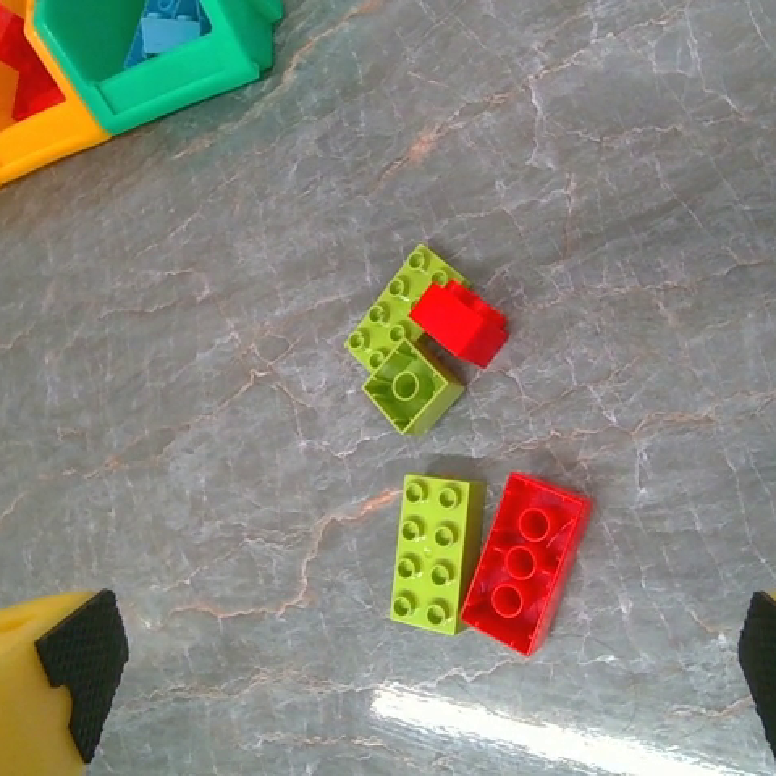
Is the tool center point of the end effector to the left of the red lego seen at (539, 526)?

Yep.

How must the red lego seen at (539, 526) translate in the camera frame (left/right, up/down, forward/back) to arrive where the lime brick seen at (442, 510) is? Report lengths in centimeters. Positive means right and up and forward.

-3.9, 0.4, 1.5

